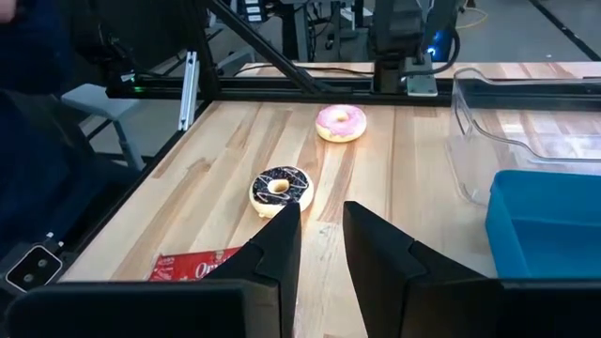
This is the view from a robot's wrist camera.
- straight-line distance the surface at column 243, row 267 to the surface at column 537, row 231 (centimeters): 39.0
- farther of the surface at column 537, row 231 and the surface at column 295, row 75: surface at column 295, row 75
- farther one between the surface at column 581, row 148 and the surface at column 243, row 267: surface at column 581, row 148
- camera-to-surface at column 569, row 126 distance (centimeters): 45.9
